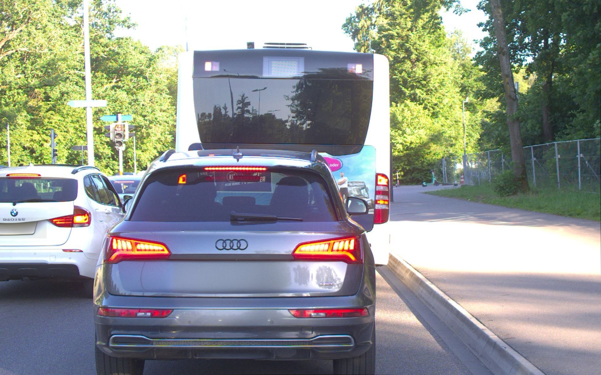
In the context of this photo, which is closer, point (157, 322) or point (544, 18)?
point (157, 322)

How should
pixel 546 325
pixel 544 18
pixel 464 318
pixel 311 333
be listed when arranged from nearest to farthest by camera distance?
pixel 311 333 → pixel 546 325 → pixel 464 318 → pixel 544 18

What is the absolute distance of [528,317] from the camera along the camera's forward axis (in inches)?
378

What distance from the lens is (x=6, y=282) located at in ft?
39.9

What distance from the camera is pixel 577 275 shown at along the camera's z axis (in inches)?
510

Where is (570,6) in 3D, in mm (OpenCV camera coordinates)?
(10057, -6513, 39631)

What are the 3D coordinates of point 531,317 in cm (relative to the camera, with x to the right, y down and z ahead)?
(210, 120, 966)

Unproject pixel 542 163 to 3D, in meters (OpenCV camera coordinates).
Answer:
(10.05, -0.82, 44.14)

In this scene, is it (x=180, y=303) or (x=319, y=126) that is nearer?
(x=180, y=303)

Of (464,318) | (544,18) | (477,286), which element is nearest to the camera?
(464,318)

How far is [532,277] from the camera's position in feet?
42.2

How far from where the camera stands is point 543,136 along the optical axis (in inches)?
2023

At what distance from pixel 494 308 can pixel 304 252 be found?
428 cm

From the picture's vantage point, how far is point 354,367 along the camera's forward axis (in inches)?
277

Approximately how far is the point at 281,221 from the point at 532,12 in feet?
146

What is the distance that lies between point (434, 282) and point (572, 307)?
2728 mm

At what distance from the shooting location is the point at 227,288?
652cm

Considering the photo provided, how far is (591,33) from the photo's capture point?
1517 inches

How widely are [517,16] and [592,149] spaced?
10080mm

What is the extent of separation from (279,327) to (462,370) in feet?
7.36

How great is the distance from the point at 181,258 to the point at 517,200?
28.7 meters

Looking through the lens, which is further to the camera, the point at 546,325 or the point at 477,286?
the point at 477,286

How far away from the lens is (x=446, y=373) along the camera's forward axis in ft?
26.4
